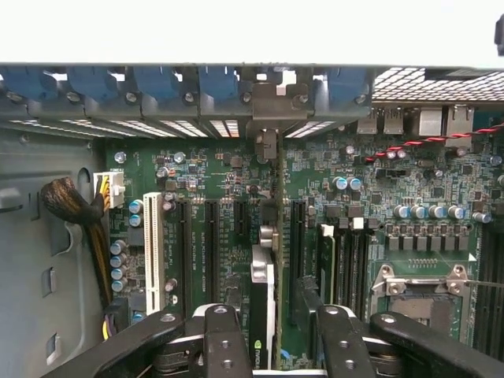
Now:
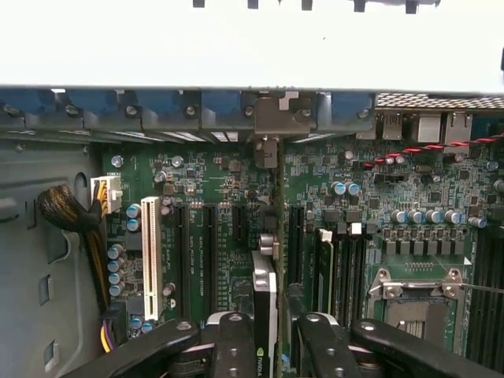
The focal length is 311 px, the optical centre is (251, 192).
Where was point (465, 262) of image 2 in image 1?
[470, 258]
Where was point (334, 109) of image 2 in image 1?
[331, 95]
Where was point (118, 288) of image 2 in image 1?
[120, 284]
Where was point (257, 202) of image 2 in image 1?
[258, 197]
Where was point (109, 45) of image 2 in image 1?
[107, 22]
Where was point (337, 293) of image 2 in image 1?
[340, 289]
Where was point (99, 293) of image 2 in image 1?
[102, 287]
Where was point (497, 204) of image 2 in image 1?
[501, 199]
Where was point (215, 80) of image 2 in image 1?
[209, 56]
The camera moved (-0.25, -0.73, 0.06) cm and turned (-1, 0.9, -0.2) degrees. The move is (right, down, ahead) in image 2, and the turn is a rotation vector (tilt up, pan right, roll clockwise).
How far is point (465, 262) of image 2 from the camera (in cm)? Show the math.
Same point in image 1: (470, 258)
Lens distortion: small
With the camera's turn undone = (470, 258) rotated by (1, -0.9, 0.2) degrees = (462, 252)
Parallax in y = 252 − 262 = -10 px
Pixels from centre = 252 − 192 = 60 px
Depth = (focal length × move down − pixels from centre × move ahead) ÷ parallax = (311 × (-0.73) − 60 × 0.06) ÷ (-10) = (-227.03 − 3.6) ÷ (-10) = -230.63 ÷ (-10) = 23.1 cm
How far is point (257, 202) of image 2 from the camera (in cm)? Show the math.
Same point in image 1: (258, 197)
Lens distortion: small
With the camera's turn undone = (258, 197) rotated by (1, -0.9, 0.2) degrees = (253, 192)
Parallax in y = 192 − 202 = -10 px
Pixels from centre = 192 − 192 = 0 px
Depth = (focal length × move down − pixels from centre × move ahead) ÷ parallax = (311 × (-0.73) − 0 × 0.06) ÷ (-10) = (-227.03 − 0) ÷ (-10) = -227.03 ÷ (-10) = 22.7 cm
